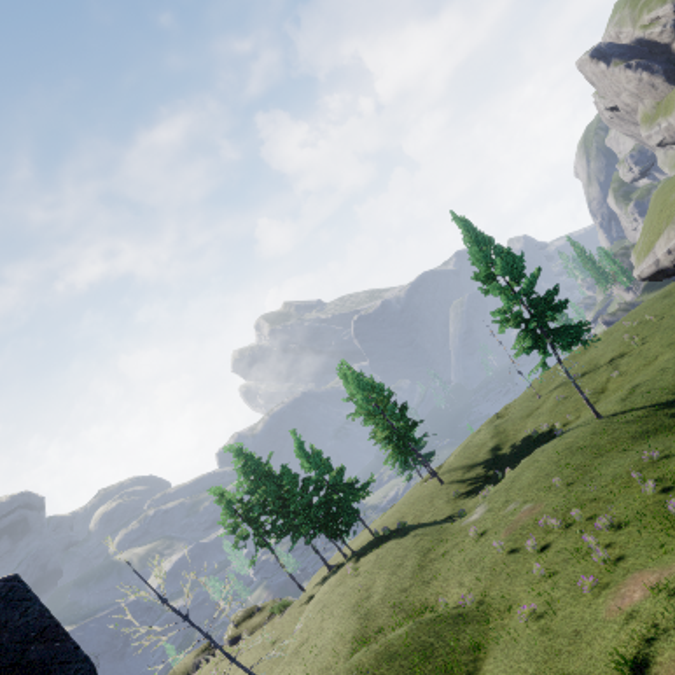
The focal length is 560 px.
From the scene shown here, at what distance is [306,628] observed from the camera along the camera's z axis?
3370 cm

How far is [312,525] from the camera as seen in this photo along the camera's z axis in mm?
42562

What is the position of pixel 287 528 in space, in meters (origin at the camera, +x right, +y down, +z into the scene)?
(-4.01, 16.50, 47.59)

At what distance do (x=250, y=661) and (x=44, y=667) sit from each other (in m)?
41.4

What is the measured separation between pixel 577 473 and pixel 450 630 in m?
11.0

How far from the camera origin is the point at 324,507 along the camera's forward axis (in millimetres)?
41983

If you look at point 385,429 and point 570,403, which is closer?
point 570,403

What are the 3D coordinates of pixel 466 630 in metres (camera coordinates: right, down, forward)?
(4.94, 11.13, 20.39)

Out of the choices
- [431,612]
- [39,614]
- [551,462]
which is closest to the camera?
[39,614]

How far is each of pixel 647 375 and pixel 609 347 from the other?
1159 cm

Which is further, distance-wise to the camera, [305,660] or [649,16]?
[649,16]

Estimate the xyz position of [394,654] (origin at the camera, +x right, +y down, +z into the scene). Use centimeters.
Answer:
(222, 1198, 2043)

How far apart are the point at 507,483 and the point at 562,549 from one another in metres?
11.1

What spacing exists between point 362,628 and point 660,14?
75.4m

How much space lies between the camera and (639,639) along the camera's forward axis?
43.6ft

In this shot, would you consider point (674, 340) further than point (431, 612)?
Yes

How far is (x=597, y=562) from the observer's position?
18466mm

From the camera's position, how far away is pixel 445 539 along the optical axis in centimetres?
3121

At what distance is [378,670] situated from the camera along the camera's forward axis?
19.9 metres

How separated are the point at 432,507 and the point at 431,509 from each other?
0.21 m

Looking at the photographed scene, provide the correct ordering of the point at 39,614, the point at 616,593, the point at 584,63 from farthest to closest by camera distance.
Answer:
the point at 584,63 → the point at 616,593 → the point at 39,614

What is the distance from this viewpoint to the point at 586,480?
25.8 m

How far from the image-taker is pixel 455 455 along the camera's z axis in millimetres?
52844
